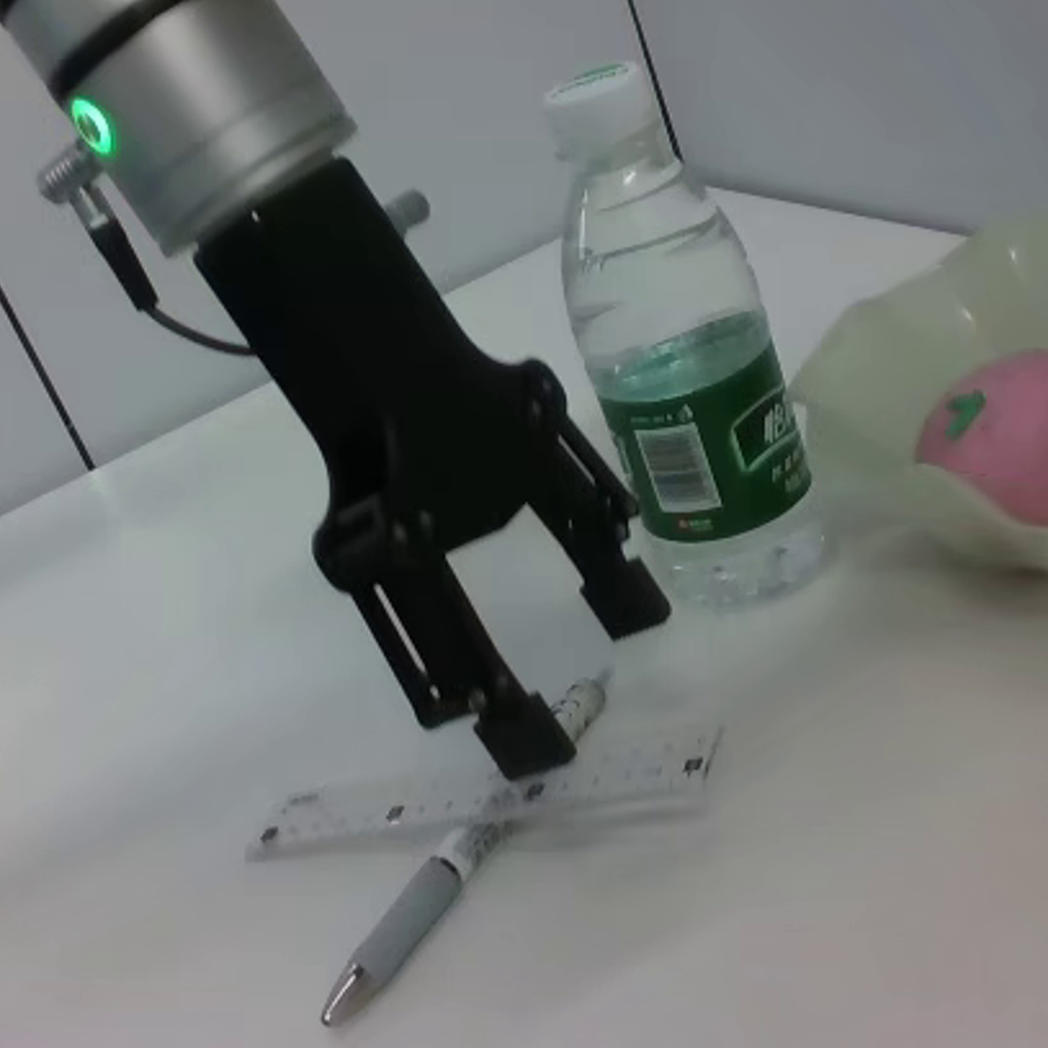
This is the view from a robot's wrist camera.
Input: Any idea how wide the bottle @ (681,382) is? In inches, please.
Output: My estimate is 2.3 inches.
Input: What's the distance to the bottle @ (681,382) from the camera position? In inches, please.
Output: Looks like 19.0 inches.
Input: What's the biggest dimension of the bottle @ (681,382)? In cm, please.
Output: About 17.7 centimeters.
